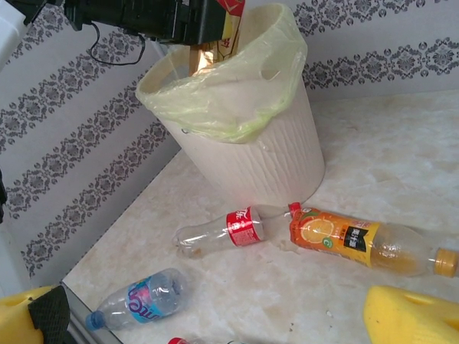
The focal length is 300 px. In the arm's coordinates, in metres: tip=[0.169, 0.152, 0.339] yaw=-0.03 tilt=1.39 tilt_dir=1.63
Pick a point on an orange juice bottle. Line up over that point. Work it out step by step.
Orange juice bottle: pixel (393, 248)
Where the gripper would land: below the image
Error right in the image ≈ 0.106 m
Error up in the image ≈ 0.191 m
Image right, in the arm's axes = (cos(yaw), sin(yaw)) = (cos(-0.03), sin(-0.03)) = (1.000, -0.030)
Image up, in the arm's axes = (-sin(yaw), cos(yaw)) = (0.030, 1.000)
Move = error right × image right + error up × image up = 0.106 × (1.000, -0.030) + 0.191 × (0.030, 1.000) = (0.112, 0.188) m
Goal = tip + move = (0.169, 0.152) + (0.112, 0.188) = (0.281, 0.340) m
Distance to move = √(0.112² + 0.188²) = 0.219 m
Lined up before moving (within 0.02 m)? 0.219 ≥ 0.02, so no
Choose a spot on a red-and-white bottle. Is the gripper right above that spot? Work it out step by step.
Red-and-white bottle: pixel (255, 224)
Where the gripper would land: below the image
Error right in the image ≈ -0.060 m
Error up in the image ≈ 0.308 m
Image right, in the arm's axes = (cos(yaw), sin(yaw)) = (cos(-0.03), sin(-0.03)) = (1.000, -0.030)
Image up, in the arm's axes = (-sin(yaw), cos(yaw)) = (0.030, 1.000)
Move = error right × image right + error up × image up = -0.060 × (1.000, -0.030) + 0.308 × (0.030, 1.000) = (-0.051, 0.310) m
Goal = tip + move = (0.169, 0.152) + (-0.051, 0.310) = (0.118, 0.462) m
Distance to move = √((-0.051)² + 0.310²) = 0.314 m
Lined up (within 0.02 m)? 0.314 ≥ 0.02, so no
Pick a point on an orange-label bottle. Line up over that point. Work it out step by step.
Orange-label bottle: pixel (316, 230)
Where the gripper would land: below the image
Error right in the image ≈ 0.028 m
Error up in the image ≈ 0.251 m
Image right, in the arm's axes = (cos(yaw), sin(yaw)) = (cos(-0.03), sin(-0.03)) = (1.000, -0.030)
Image up, in the arm's axes = (-sin(yaw), cos(yaw)) = (0.030, 1.000)
Move = error right × image right + error up × image up = 0.028 × (1.000, -0.030) + 0.251 × (0.030, 1.000) = (0.036, 0.250) m
Goal = tip + move = (0.169, 0.152) + (0.036, 0.250) = (0.205, 0.402) m
Distance to move = √(0.036² + 0.250²) = 0.253 m
Lined up before moving (within 0.02 m)? 0.253 ≥ 0.02, so no
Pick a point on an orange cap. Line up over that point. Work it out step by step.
Orange cap: pixel (446, 258)
Where the gripper would land: below the image
Error right in the image ≈ 0.149 m
Error up in the image ≈ 0.163 m
Image right, in the arm's axes = (cos(yaw), sin(yaw)) = (cos(-0.03), sin(-0.03)) = (1.000, -0.030)
Image up, in the arm's axes = (-sin(yaw), cos(yaw)) = (0.030, 1.000)
Move = error right × image right + error up × image up = 0.149 × (1.000, -0.030) + 0.163 × (0.030, 1.000) = (0.154, 0.159) m
Goal = tip + move = (0.169, 0.152) + (0.154, 0.159) = (0.323, 0.311) m
Distance to move = √(0.154² + 0.159²) = 0.221 m
Lined up before moving (within 0.02 m)? 0.221 ≥ 0.02, so no
